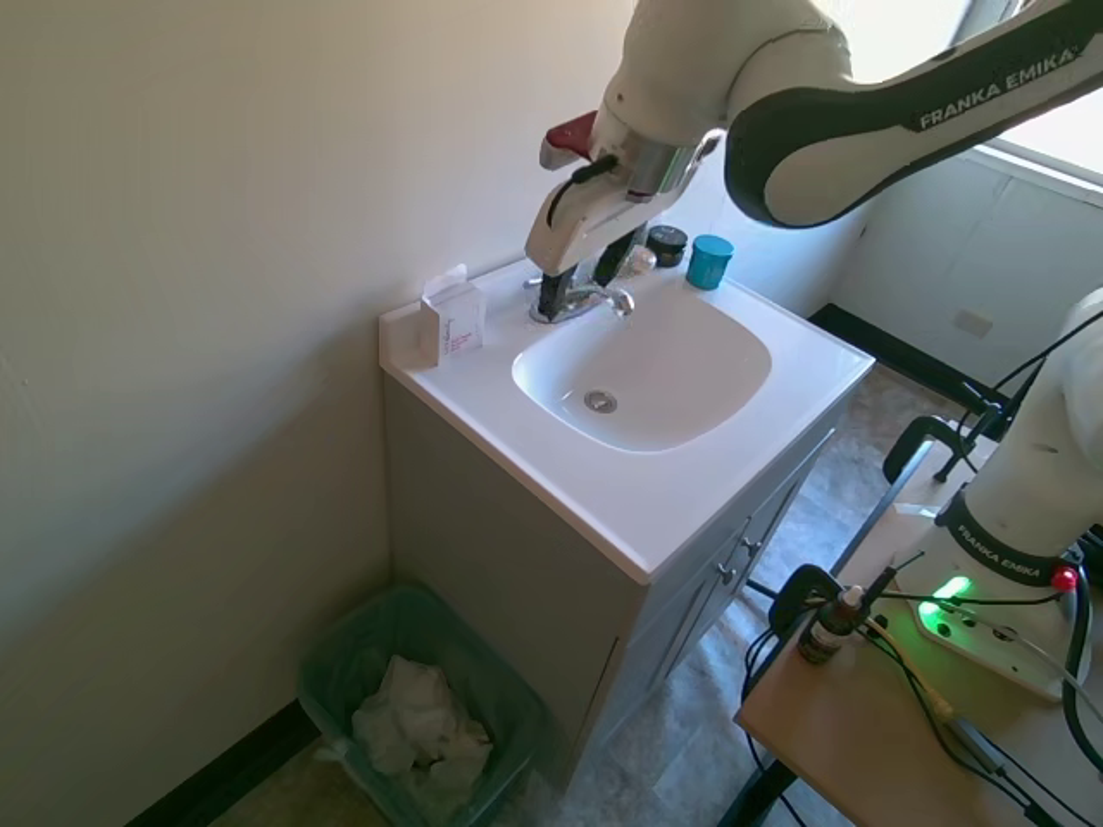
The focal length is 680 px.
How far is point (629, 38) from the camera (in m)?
0.49
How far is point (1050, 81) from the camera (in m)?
0.40
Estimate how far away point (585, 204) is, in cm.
53.9
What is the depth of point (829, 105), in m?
0.42
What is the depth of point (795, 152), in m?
0.43
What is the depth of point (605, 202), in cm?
55.7
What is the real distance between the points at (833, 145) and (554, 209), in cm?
20.5
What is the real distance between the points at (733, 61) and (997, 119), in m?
0.17
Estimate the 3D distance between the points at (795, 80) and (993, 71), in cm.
11.1
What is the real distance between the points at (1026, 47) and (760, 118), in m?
0.15
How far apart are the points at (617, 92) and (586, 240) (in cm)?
11.9
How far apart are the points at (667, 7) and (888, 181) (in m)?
0.19
